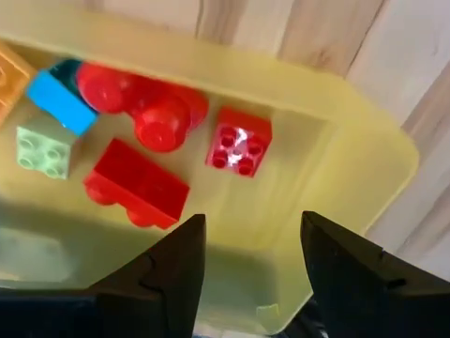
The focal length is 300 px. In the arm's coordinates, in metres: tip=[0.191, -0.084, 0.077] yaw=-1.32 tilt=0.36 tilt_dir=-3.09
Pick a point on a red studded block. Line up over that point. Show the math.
Red studded block: pixel (241, 141)
Where the gripper would land: (255, 114)
Offset right in the picture ≈ -0.007 m
Offset up in the picture ≈ -0.011 m
Picture right, in the arm's axes = (cos(yaw), sin(yaw)) = (cos(-1.32), sin(-1.32)) = (0.248, -0.969)
Picture up, in the arm's axes = (-sin(yaw), cos(yaw)) = (0.969, 0.248)
Move = offset right · picture right + offset up · picture up = -0.007 · (0.248, -0.969) + (-0.011) · (0.969, 0.248) = (-0.012, 0.004) m
New position = tip + move = (0.191, -0.084) + (-0.012, 0.004) = (0.179, -0.080) m
Length of the move = √((-0.012)² + 0.004²) = 0.013 m
Lined up before the move (within 0.02 m)? 0.013 < 0.02, so yes
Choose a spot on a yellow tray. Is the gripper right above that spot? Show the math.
Yellow tray: pixel (19, 230)
Where the gripper would land: (255, 114)
Offset right in the picture ≈ -0.186 m
Offset up in the picture ≈ -0.109 m
Picture right, in the arm's axes = (cos(yaw), sin(yaw)) = (cos(-1.32), sin(-1.32)) = (0.248, -0.969)
Picture up, in the arm's axes = (-sin(yaw), cos(yaw)) = (0.969, 0.248)
Move = offset right · picture right + offset up · picture up = -0.186 · (0.248, -0.969) + (-0.109) · (0.969, 0.248) = (-0.152, 0.153) m
New position = tip + move = (0.191, -0.084) + (-0.152, 0.153) = (0.039, 0.069) m
Length of the move = √((-0.152)² + 0.153²) = 0.216 m
Lined up (within 0.02 m)? 0.216 ≥ 0.02, so no
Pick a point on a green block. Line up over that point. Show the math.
Green block: pixel (46, 141)
Where the gripper would land: (255, 114)
Offset right in the picture ≈ -0.123 m
Offset up in the picture ≈ -0.017 m
Picture right, in the arm's axes = (cos(yaw), sin(yaw)) = (cos(-1.32), sin(-1.32)) = (0.248, -0.969)
Picture up, in the arm's axes = (-sin(yaw), cos(yaw)) = (0.969, 0.248)
Move = offset right · picture right + offset up · picture up = -0.123 · (0.248, -0.969) + (-0.017) · (0.969, 0.248) = (-0.047, 0.115) m
New position = tip + move = (0.191, -0.084) + (-0.047, 0.115) = (0.144, 0.031) m
Length of the move = √((-0.047)² + 0.115²) = 0.124 m
Lined up before the move (within 0.02 m)? 0.124 ≥ 0.02, so no
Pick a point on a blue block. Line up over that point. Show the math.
Blue block: pixel (52, 92)
Where the gripper would land: (255, 114)
Offset right in the picture ≈ -0.100 m
Offset up in the picture ≈ 0.020 m
Picture right, in the arm's axes = (cos(yaw), sin(yaw)) = (cos(-1.32), sin(-1.32)) = (0.248, -0.969)
Picture up, in the arm's axes = (-sin(yaw), cos(yaw)) = (0.969, 0.248)
Move = offset right · picture right + offset up · picture up = -0.100 · (0.248, -0.969) + 0.020 · (0.969, 0.248) = (-0.005, 0.102) m
New position = tip + move = (0.191, -0.084) + (-0.005, 0.102) = (0.186, 0.018) m
Length of the move = √((-0.005)² + 0.102²) = 0.102 m
Lined up before the move (within 0.02 m)? 0.102 ≥ 0.02, so no
